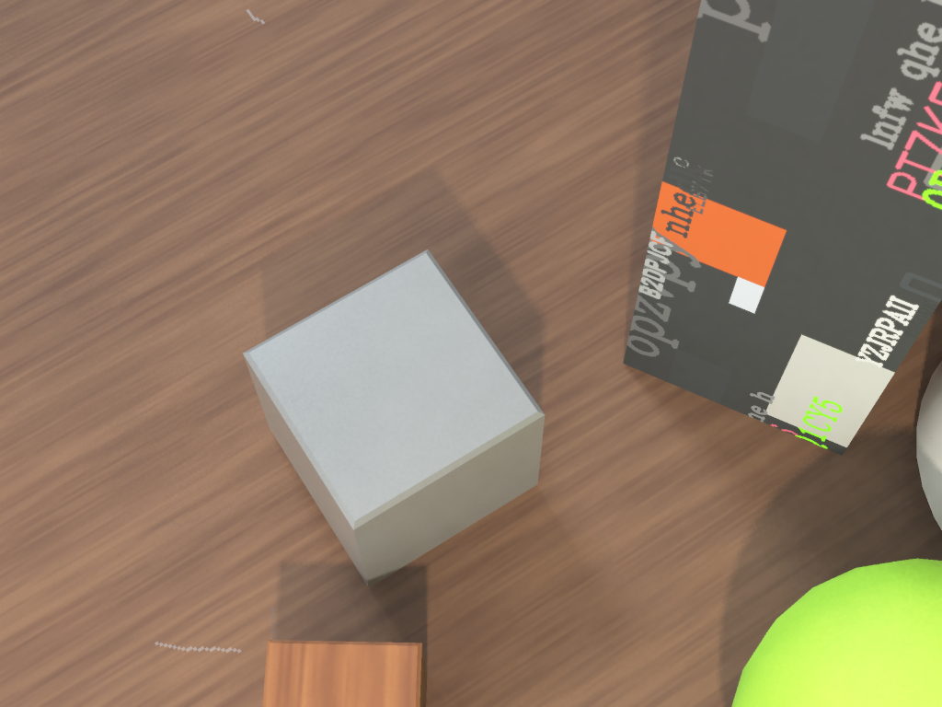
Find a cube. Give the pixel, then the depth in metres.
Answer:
[398, 415], 0.310 metres

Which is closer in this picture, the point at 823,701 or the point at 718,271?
the point at 823,701

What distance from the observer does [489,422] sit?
0.309 metres

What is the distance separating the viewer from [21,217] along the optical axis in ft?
1.258

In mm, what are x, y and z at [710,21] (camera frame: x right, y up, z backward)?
(38, 53, -238)

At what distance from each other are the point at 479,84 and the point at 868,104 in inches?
6.91

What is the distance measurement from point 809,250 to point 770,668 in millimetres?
80

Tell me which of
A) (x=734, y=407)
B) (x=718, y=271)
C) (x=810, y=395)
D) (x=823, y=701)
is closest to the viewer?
(x=823, y=701)

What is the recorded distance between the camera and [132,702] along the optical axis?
0.332m

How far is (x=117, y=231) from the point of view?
1.252 ft

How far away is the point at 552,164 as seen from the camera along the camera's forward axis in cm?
38.9

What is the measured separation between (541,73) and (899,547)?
0.510 ft

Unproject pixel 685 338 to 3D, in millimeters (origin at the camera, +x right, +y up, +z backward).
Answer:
(49, 3, -338)

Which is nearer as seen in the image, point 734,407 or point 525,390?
point 525,390

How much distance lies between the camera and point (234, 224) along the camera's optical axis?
1.254 feet

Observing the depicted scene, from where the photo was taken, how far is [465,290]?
0.374 meters

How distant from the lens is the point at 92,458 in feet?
1.168

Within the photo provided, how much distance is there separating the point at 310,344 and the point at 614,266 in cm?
9.5
